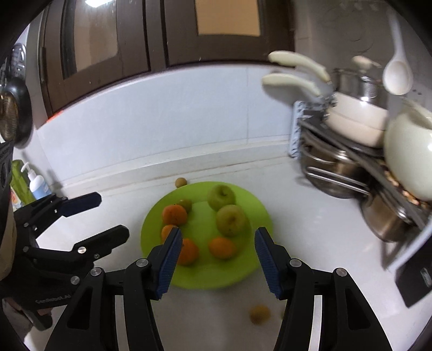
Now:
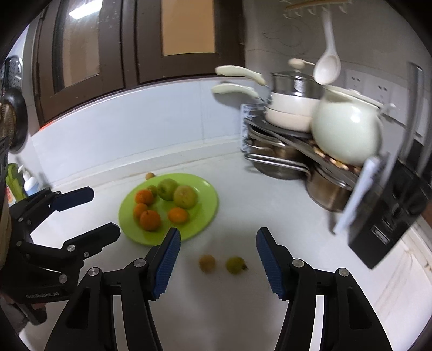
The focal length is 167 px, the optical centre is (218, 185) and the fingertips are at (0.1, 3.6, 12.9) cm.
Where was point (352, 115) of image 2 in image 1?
[430, 143]
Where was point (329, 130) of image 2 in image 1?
[409, 157]
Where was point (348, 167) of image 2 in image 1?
[418, 202]
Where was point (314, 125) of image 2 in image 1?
[389, 145]
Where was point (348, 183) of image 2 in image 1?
[413, 217]
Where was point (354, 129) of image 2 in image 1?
[430, 160]
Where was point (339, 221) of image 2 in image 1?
[398, 258]
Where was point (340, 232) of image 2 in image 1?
[393, 268]
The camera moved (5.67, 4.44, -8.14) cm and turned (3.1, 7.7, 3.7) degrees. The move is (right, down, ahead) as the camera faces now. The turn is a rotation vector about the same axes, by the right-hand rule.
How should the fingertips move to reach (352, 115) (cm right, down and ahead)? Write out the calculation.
Same point in image 1: (430, 143)
Lens distortion: too large to triangulate
Depth by eye ≈ 17.7 cm
Right of the camera ≈ 20.7 cm
Down from the camera ≈ -10.9 cm
From the fingertips = (right, down, depth) − fingertips = (20.7, -10.9, 17.7) − (0.1, 3.6, 12.9) = (20.6, -14.5, 4.8) cm
Would closing now pinch that exact spot? no
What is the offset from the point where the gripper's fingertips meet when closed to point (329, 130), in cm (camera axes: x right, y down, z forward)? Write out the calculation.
Same point in image 1: (409, 157)
Lens distortion: too large to triangulate
Depth by eye ≈ 22.1 cm
Right of the camera ≈ 18.5 cm
Down from the camera ≈ -9.3 cm
From the fingertips = (right, down, depth) − fingertips = (18.5, -9.3, 22.1) − (0.1, 3.6, 12.9) = (18.4, -12.9, 9.2) cm
Would closing now pinch that exact spot? no
